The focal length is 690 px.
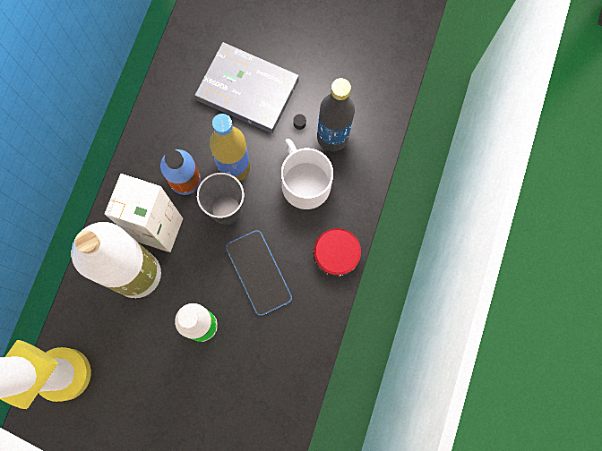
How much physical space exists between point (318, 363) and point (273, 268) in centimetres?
18.9

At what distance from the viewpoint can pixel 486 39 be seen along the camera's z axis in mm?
2153

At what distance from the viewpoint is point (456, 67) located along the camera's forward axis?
2.131 meters

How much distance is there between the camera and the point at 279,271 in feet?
4.089

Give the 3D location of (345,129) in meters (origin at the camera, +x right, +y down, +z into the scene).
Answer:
(0.077, -0.168, 1.198)

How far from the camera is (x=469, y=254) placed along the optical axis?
4.157ft

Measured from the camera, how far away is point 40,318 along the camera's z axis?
195.2 centimetres

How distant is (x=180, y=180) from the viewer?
1193 millimetres

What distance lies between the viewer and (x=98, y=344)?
122.3 cm

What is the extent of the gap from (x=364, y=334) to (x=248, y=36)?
37.44 inches

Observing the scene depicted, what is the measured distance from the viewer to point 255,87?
4.272 ft

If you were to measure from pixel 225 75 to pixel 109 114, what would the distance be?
34.99 inches

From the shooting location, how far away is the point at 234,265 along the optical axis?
124.8 cm

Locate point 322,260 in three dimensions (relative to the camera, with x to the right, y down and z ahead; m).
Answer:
(0.039, 0.063, 1.224)

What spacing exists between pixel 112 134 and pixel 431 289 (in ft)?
3.531

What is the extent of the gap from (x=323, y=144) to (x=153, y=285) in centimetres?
40.2

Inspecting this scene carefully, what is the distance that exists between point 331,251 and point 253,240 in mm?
144

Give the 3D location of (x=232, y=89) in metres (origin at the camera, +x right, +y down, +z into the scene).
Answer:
(-0.129, -0.257, 1.301)
